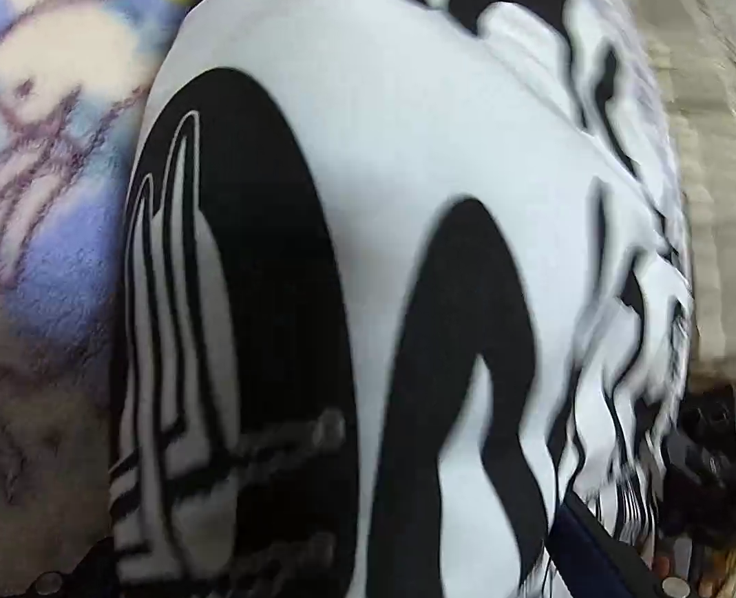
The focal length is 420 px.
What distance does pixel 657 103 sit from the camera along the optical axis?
45.6cm

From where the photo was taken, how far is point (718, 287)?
32.07 inches

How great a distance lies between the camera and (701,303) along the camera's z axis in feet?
2.744

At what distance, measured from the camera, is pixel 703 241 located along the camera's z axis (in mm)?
835

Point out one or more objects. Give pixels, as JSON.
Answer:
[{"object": "folded black-and-white garment", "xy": [362, 293]}]
